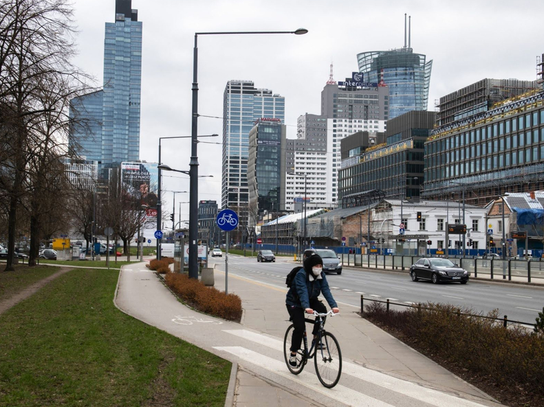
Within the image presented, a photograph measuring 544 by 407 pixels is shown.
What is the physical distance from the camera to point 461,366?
28.8 feet

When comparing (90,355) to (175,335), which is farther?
(175,335)

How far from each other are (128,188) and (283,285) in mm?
51709

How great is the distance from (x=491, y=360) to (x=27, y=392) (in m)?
5.79

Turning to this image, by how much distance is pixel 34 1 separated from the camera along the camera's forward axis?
855 inches

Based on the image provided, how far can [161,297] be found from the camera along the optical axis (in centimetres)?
1997

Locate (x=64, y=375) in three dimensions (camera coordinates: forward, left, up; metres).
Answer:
(7.59, 2.61, -2.17)

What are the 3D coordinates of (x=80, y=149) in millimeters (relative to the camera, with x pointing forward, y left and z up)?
(27889, 8873, 2491)

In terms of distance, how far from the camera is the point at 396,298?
22422 mm

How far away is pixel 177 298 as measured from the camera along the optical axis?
19.5 metres

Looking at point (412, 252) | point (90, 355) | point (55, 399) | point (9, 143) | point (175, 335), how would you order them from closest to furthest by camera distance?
point (55, 399) → point (90, 355) → point (175, 335) → point (9, 143) → point (412, 252)

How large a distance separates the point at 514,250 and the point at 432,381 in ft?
244

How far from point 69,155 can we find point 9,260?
8.63 metres

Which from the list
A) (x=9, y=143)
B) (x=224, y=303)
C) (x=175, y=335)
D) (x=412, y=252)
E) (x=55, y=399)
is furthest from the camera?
(x=412, y=252)

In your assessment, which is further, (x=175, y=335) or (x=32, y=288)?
(x=32, y=288)

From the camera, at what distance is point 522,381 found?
7317 mm

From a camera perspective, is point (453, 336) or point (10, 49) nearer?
point (453, 336)

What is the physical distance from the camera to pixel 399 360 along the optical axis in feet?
31.2

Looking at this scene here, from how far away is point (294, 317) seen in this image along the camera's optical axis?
8073 mm

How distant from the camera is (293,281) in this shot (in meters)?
8.09

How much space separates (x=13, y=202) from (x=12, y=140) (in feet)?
27.5

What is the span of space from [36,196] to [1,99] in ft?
26.8

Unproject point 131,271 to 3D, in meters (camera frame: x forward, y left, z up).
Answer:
(37.61, 8.80, -4.28)
